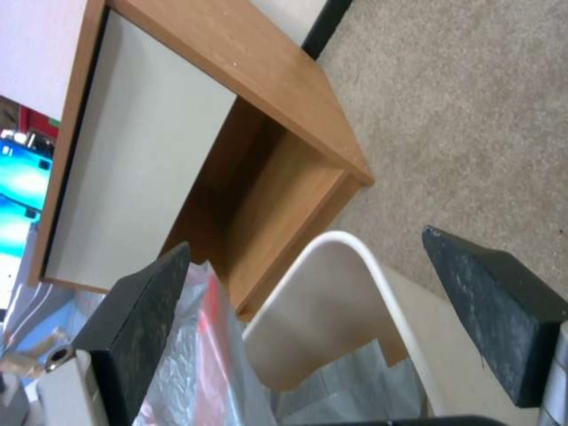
Q: Between point <362, 296> and point <453, 264>, what's closest to the camera?
A: point <453, 264>
Q: How much farther from the camera is point <387, 76> than point <303, 112>?
A: 125 millimetres
Q: How far away from the viewer does point <108, 186> sit?
A: 408 millimetres
